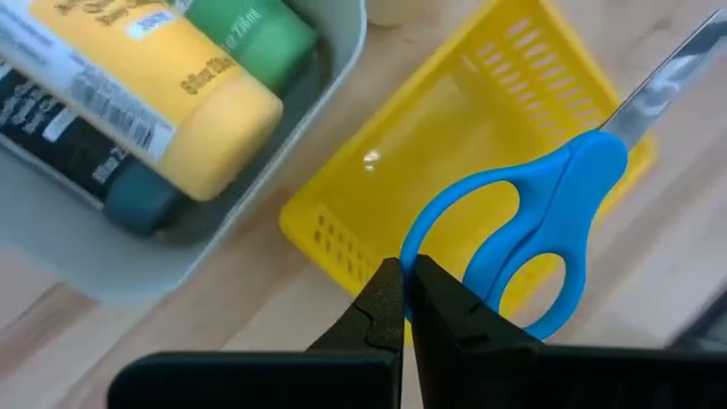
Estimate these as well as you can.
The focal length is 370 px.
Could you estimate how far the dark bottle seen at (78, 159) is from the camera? ~14.0 cm.
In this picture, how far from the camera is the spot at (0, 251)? ~18.9 cm.
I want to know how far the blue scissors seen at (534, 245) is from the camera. ~10.5 cm.
